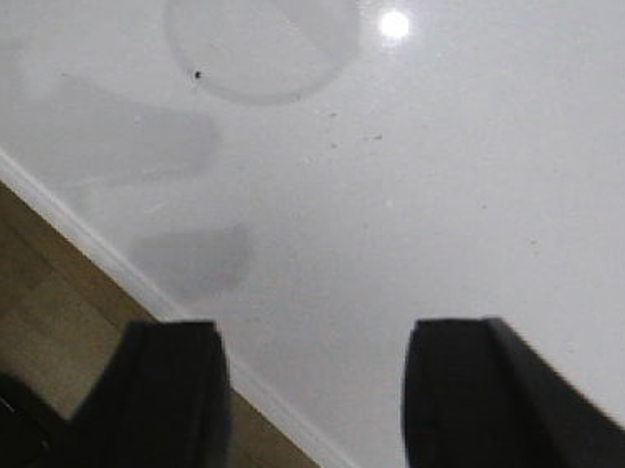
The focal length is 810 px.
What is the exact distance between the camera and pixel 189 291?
1.123ft

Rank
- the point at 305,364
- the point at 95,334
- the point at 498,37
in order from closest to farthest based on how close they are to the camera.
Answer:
1. the point at 305,364
2. the point at 498,37
3. the point at 95,334

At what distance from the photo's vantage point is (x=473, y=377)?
100mm

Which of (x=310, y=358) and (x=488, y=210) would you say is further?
(x=488, y=210)

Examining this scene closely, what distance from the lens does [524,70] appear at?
0.39 meters

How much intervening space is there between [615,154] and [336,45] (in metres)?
0.14

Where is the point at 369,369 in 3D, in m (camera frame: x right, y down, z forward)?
(0.023, 0.055, 0.339)

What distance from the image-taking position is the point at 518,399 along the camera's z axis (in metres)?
0.10

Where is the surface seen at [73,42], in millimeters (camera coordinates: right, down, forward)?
(-111, -89, 372)

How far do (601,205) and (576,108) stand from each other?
0.05 metres

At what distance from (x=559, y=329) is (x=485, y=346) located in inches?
10.21

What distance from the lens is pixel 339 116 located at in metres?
0.37

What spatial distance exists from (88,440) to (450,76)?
32.2 centimetres

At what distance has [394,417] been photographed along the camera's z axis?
33.4 centimetres

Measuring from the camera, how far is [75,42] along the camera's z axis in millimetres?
372

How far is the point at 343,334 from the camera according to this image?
1.123 ft

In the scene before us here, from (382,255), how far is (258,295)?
56 mm

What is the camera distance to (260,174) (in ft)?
1.18

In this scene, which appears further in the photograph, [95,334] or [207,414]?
[95,334]

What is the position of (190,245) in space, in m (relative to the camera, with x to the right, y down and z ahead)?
(-0.052, 0.005, 0.348)

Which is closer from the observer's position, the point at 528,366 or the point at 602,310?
the point at 528,366

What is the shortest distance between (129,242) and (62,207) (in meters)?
0.03

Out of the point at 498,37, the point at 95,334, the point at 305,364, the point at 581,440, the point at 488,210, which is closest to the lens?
the point at 581,440
